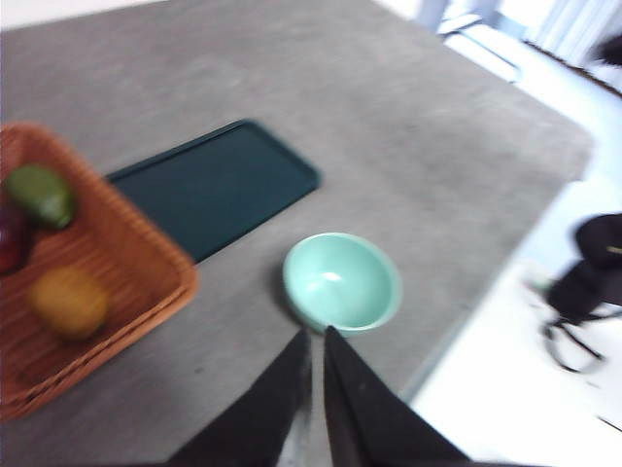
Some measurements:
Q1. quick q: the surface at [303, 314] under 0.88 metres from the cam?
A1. yes

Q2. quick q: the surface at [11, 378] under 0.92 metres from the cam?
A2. yes

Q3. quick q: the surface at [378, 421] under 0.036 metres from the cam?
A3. no

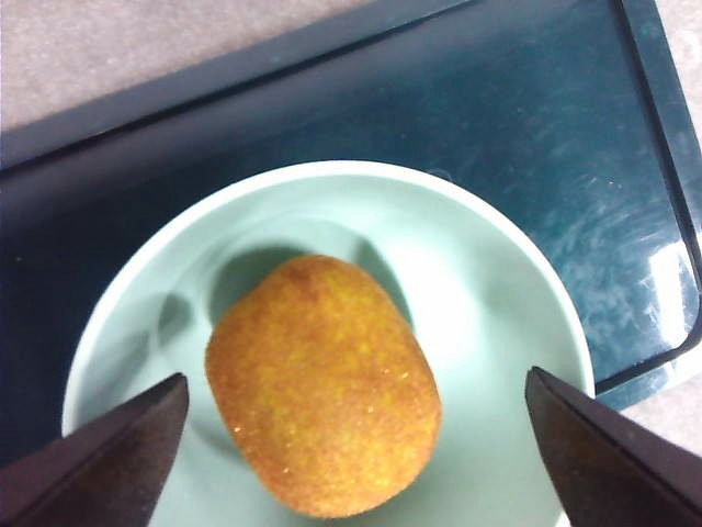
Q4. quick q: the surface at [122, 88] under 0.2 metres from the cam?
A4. yes

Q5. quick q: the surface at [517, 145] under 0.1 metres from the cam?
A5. no

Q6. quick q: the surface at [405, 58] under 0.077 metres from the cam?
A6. no

